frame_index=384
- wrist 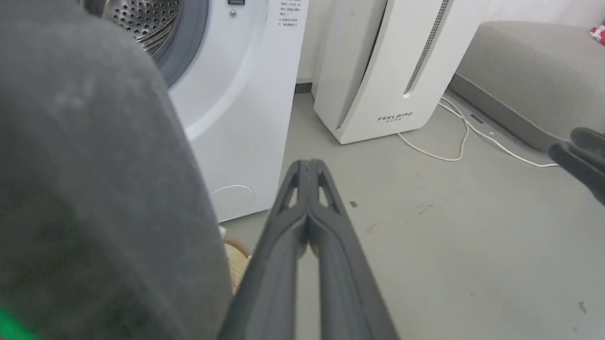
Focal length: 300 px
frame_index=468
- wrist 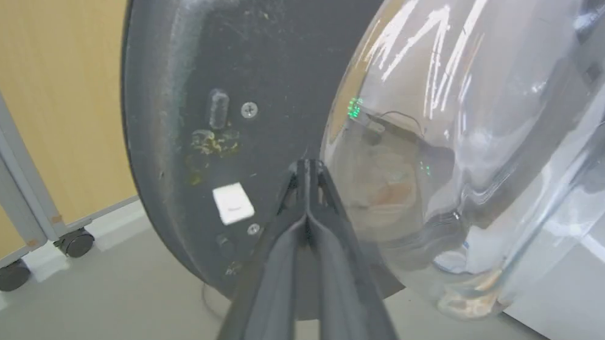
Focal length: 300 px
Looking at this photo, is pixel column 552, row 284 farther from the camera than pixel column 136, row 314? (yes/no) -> No.
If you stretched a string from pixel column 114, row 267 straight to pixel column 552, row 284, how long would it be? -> 34.4 in.
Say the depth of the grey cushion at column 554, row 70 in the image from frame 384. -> 38.4 in.
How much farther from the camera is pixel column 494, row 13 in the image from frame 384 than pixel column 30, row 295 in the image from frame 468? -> 25.0 in.
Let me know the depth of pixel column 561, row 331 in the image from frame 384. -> 25.2 in.
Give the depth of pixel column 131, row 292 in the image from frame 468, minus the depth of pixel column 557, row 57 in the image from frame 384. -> -13.4 in.
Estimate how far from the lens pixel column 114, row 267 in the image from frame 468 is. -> 27.3 in.
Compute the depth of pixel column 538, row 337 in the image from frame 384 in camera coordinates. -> 24.5 in.
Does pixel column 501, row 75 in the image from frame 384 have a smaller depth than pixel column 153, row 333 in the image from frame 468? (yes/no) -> No.
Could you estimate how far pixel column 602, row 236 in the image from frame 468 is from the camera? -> 16.2 in.
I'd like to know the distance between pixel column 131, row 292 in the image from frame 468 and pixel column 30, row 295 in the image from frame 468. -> 8.3 in.
